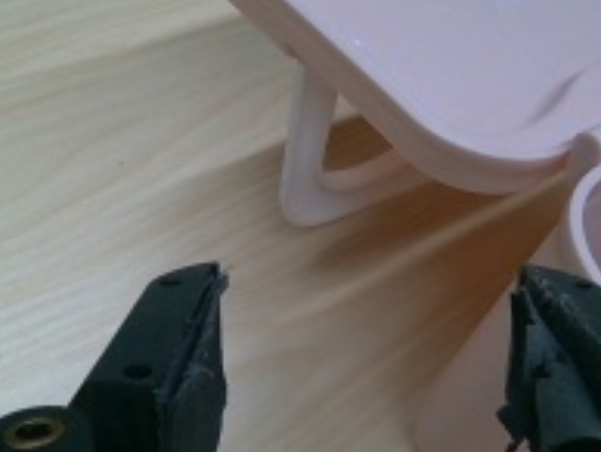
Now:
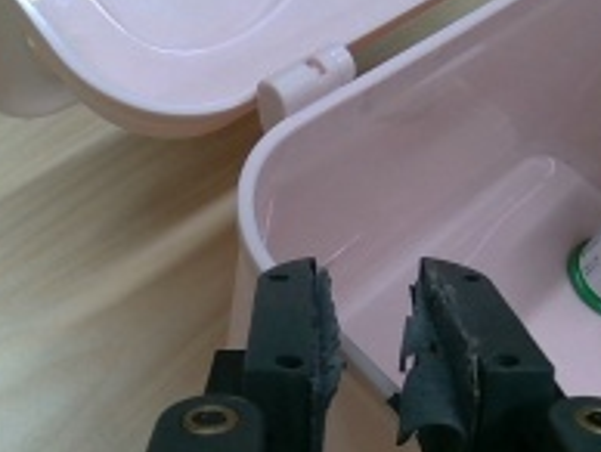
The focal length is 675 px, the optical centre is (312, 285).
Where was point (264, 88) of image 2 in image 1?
[583, 138]
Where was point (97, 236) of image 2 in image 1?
[302, 250]
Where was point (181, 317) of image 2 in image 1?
[371, 333]
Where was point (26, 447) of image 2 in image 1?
[234, 425]
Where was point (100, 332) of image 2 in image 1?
[301, 335]
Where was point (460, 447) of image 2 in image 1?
on the gripper
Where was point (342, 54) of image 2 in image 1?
out of view
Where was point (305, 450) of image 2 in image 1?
on the gripper
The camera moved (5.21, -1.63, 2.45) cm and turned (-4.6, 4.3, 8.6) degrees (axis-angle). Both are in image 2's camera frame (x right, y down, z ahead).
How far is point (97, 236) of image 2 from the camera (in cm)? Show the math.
Match in image 1: (302, 250)
Lens distortion: small
Without the rotation = (302, 250) rotated by (4.6, -4.3, -8.6) degrees = (242, 201)
Parallax in x = 242 - 97 = 145 px
Pixels from centre = 242 - 312 = -70 px
Depth = (focal length · move right - pixels from centre · move ahead) / parallax = (675 · 5.21 - (-70) · 2.45) / 145 = (3516.75 - (-171.5)) / 145 = 3688.25 / 145 = 25.4 cm
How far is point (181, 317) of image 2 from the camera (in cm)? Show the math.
Match in image 1: (371, 333)
Lens distortion: small
Without the rotation = (371, 333) rotated by (4.6, -4.3, -8.6) degrees = (323, 273)
Parallax in x = 323 - 181 = 142 px
Pixels from centre = 323 - 312 = 11 px
Depth = (focal length · move right - pixels from centre · move ahead) / parallax = (675 · 5.21 - 11 · 2.45) / 142 = (3516.75 - 26.95) / 142 = 3489.8 / 142 = 24.6 cm
